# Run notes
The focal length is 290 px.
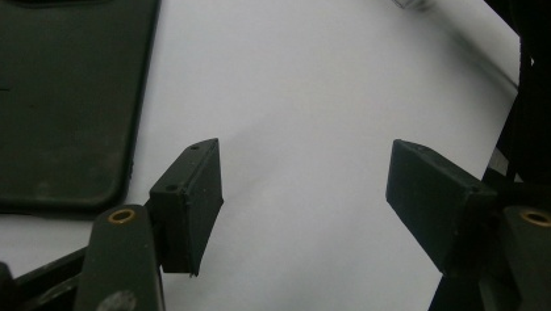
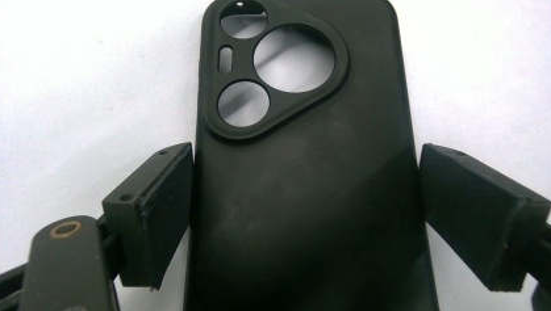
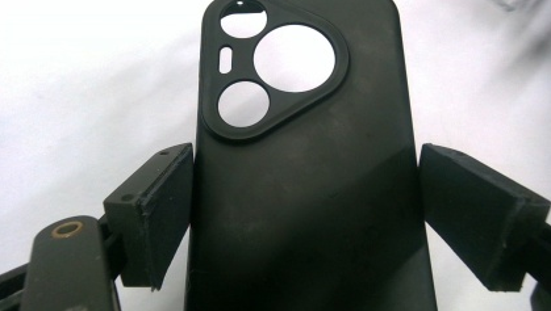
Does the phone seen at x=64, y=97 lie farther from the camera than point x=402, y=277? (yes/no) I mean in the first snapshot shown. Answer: No.
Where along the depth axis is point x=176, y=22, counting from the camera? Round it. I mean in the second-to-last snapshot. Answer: Roughly 12 cm.
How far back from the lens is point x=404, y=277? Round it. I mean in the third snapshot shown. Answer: Roughly 8 cm.
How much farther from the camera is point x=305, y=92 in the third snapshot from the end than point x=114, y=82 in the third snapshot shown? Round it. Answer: 3 cm.
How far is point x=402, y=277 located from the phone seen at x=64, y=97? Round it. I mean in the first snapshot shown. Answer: Roughly 21 cm.
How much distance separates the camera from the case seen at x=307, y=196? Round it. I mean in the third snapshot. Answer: Roughly 9 cm.
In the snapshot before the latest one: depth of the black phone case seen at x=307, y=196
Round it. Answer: Roughly 9 cm.
